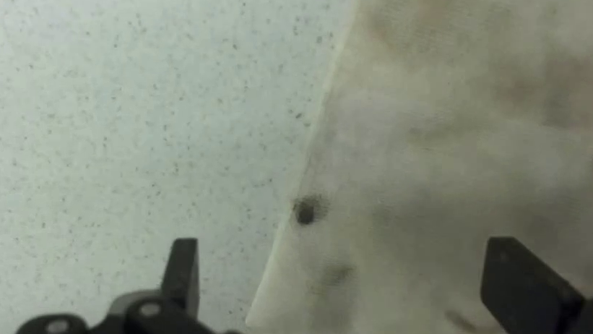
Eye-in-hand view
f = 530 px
Operator: If I'm looking through this camera, how far away is pixel (266,6)?
Robot: Around 237mm
Operator: How far is pixel (87,114) from where the picture was taken?
Robot: Around 258mm
Operator: Compute the depth of pixel (35,179) in camera coordinates.
Robot: Around 271mm
